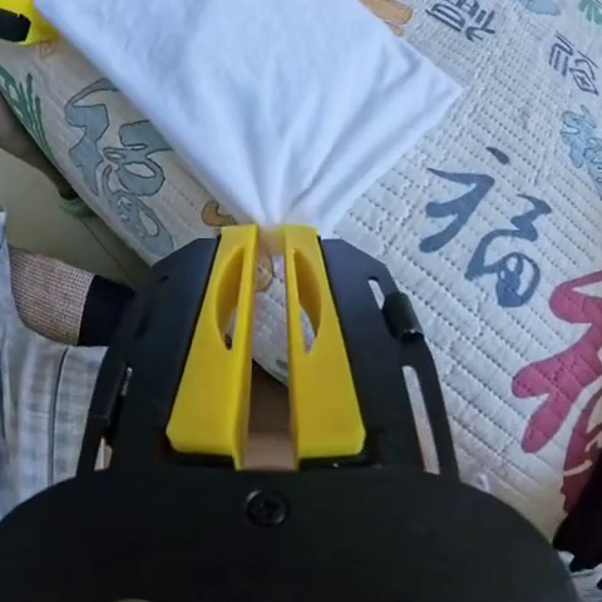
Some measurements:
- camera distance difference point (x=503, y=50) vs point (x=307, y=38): 38 millimetres
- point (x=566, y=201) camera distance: 201 millimetres
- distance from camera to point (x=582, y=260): 197 millimetres
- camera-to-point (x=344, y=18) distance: 183 millimetres
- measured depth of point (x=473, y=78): 208 millimetres
